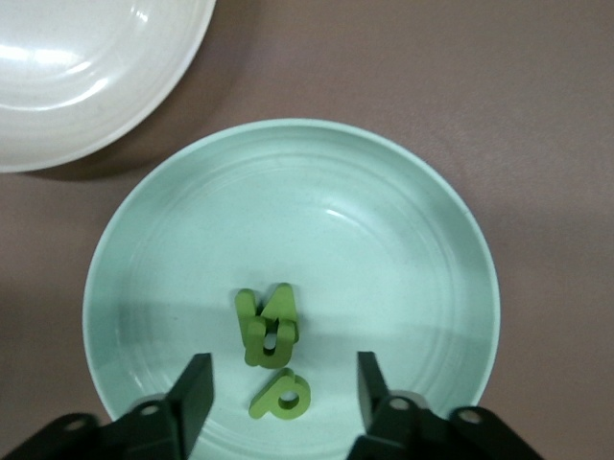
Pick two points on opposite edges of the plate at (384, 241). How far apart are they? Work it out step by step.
Actual span ≈ 19.6 cm
Opposite edges: (85, 289), (498, 289)
Span in the image = 498 − 85 = 413 px
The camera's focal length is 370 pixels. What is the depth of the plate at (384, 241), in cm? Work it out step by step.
Distance = focal length × actual span ÷ span in the image = 370 × 19.6 ÷ 413 = 17.6 cm
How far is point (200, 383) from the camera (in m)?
0.136
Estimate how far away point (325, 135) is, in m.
0.168
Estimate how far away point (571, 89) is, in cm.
19.2
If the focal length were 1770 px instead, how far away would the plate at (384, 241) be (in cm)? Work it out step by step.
Distance = focal length × actual span ÷ span in the image = 1770 × 19.6 ÷ 413 = 84.0 cm
